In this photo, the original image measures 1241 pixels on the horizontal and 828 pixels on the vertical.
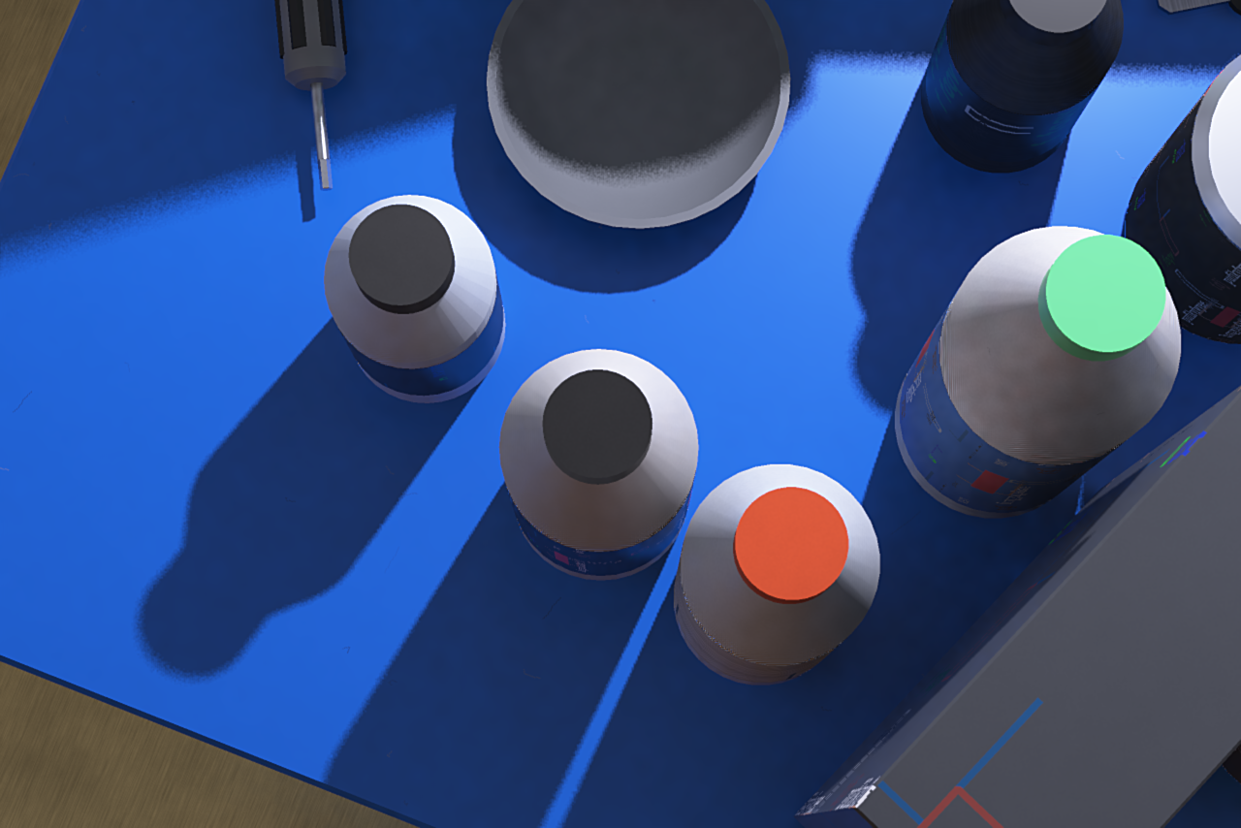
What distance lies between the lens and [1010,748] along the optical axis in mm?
625

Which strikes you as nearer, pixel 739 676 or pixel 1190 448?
pixel 1190 448

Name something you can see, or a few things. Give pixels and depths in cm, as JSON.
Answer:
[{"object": "bottle", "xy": [774, 573], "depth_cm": 68.9}]

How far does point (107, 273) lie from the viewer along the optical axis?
86.4 cm

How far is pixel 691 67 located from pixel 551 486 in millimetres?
196

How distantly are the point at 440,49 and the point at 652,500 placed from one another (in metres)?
0.21

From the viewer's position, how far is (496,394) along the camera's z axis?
2.815ft

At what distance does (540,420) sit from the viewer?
28.94 inches

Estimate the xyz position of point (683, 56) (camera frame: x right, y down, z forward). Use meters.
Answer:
(0.021, -0.119, 0.872)

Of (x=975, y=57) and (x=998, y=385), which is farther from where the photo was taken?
(x=975, y=57)

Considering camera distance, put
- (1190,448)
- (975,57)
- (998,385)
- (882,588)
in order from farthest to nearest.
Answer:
(882,588) → (975,57) → (998,385) → (1190,448)

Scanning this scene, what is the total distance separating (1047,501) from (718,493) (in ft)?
0.51

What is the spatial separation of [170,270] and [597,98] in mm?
152

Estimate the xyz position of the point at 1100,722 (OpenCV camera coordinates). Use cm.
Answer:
(11.5, 7.4, 62.6)

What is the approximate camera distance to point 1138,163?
34.28 inches

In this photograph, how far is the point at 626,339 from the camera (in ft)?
2.83

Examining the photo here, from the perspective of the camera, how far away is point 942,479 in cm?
81.7

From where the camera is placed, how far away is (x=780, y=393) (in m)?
0.86
